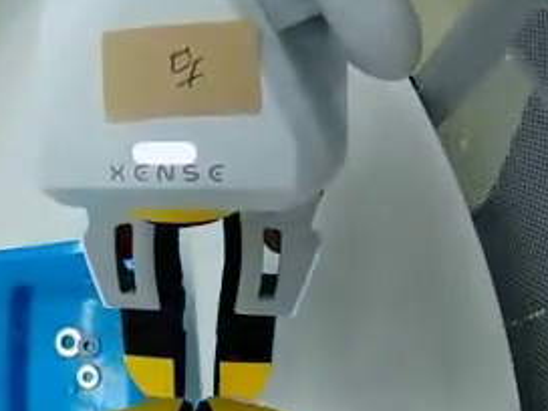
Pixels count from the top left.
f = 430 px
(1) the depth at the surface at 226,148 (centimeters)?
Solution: 6.5
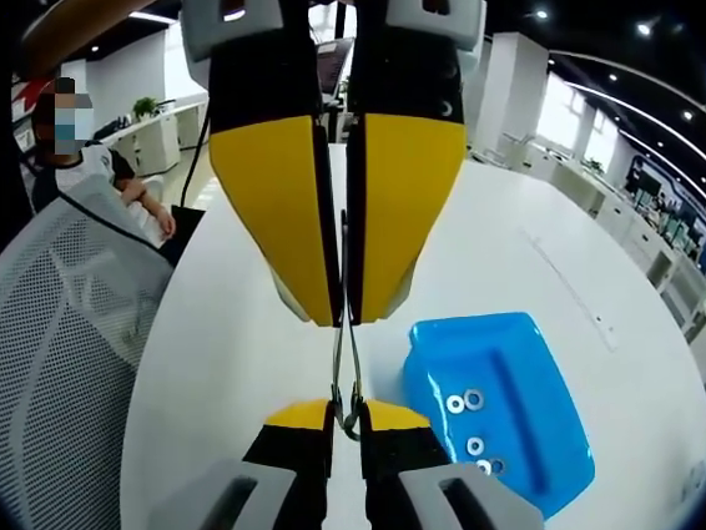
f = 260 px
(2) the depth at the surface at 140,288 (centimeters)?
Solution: 21.3
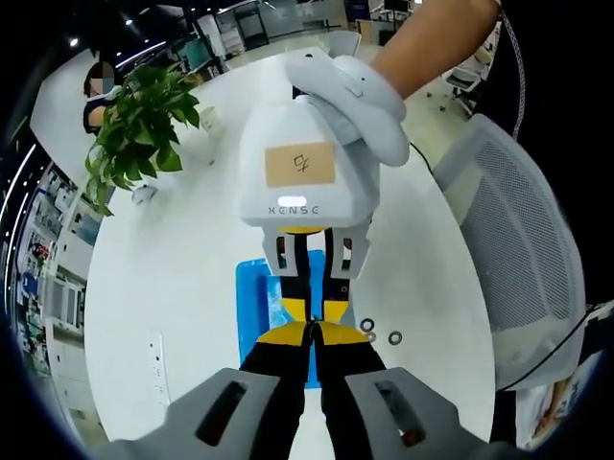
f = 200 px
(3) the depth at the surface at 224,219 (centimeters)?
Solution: 37.1
